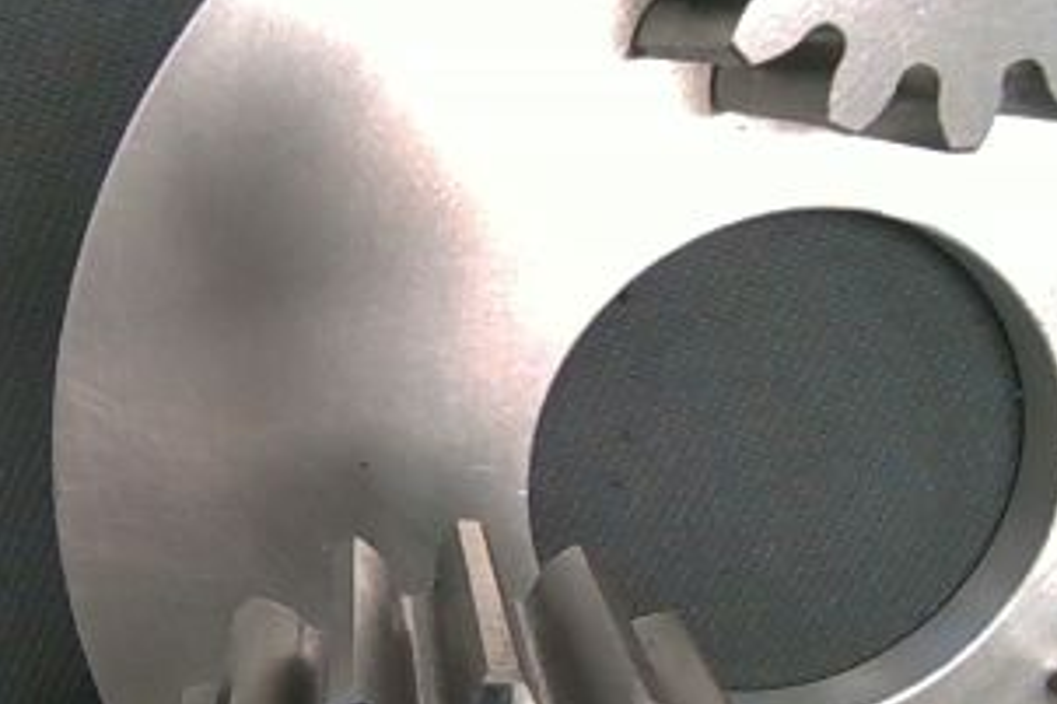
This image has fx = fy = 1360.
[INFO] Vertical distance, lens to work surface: 0.12 meters
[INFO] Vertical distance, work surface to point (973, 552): 0.00 meters
